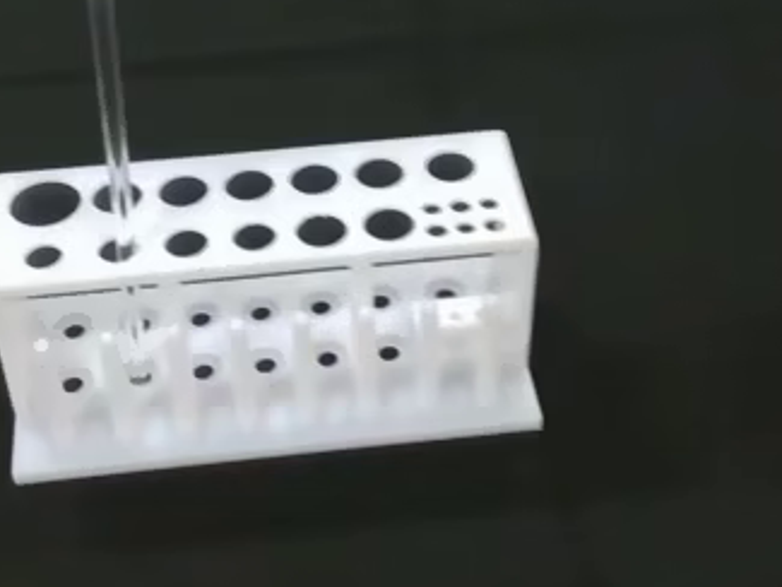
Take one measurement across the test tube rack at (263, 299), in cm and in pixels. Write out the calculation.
Real size ≈ 13.3 cm
Opposite edges: (248, 153), (280, 454)
Apparent size = √((280 - 248)² + (454 - 153)²) = 303 px
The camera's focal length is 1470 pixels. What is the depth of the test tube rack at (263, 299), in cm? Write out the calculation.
Depth = focal length × real size / apparent size = 1470 × 13.3 / 303 = 64.5 cm
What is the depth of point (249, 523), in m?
0.616
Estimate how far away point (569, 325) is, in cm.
69.2
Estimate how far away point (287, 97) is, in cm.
81.7
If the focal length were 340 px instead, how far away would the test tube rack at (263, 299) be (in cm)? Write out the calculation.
Depth = focal length × real size / apparent size = 340 × 13.3 / 303 = 14.9 cm
